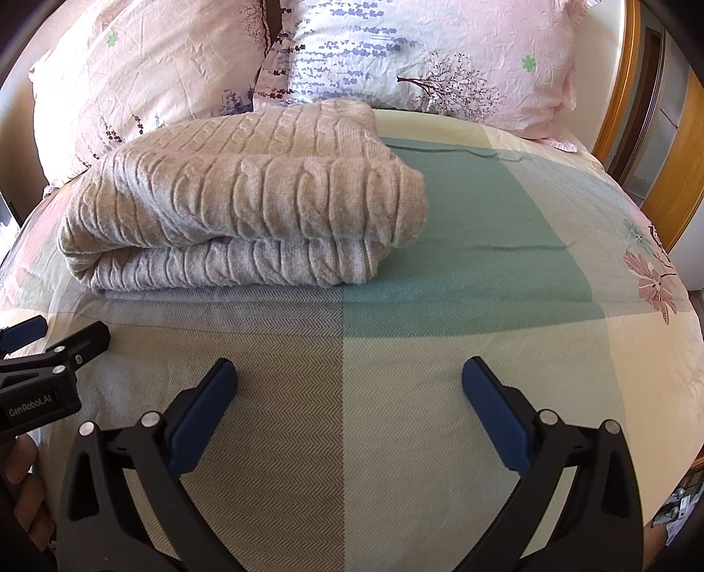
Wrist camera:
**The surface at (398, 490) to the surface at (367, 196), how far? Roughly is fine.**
11cm.

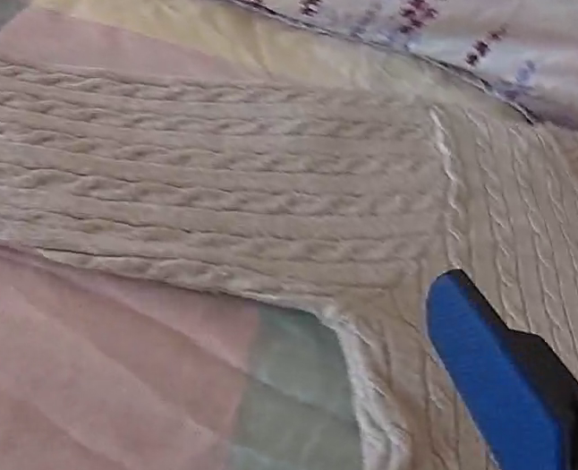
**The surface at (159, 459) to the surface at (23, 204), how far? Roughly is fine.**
10cm.

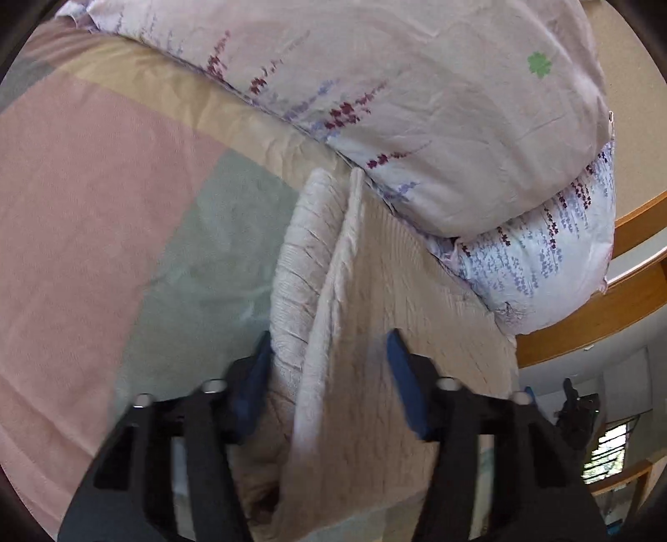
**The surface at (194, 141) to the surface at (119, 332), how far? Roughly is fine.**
11cm.

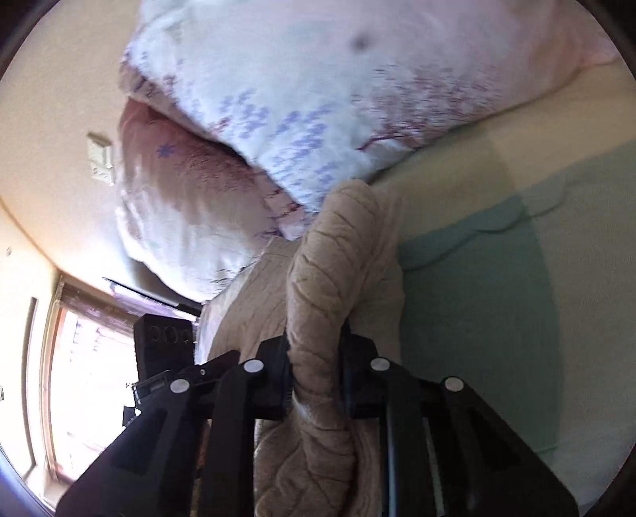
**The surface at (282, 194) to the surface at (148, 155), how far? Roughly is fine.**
21cm.

